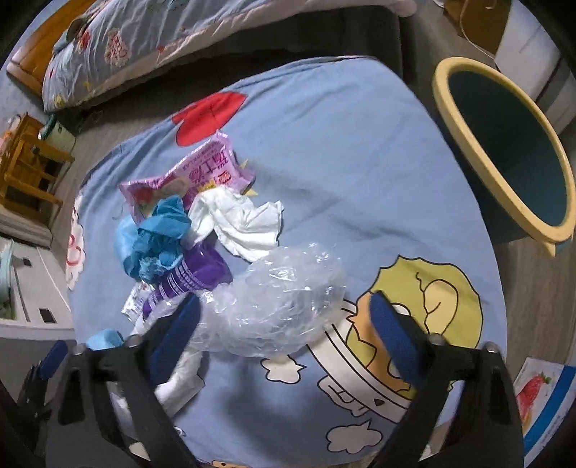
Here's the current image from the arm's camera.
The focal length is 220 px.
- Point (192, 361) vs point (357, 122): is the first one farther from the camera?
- No.
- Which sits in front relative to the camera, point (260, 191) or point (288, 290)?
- Point (288, 290).
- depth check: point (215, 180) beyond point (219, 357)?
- Yes.
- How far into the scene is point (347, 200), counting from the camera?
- 16.5 cm.
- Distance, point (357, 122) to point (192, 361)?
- 25.2 cm.
